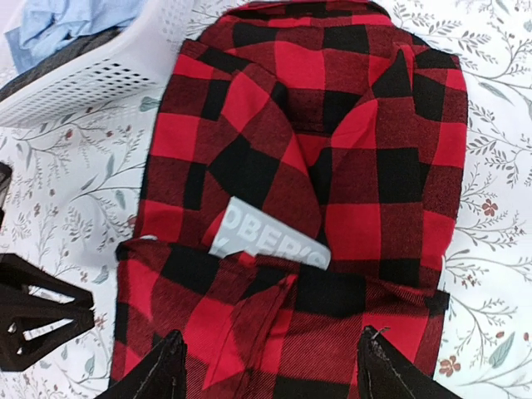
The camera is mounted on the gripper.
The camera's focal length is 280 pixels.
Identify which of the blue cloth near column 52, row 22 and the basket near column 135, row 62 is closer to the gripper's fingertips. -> basket
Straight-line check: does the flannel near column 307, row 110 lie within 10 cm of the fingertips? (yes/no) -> No
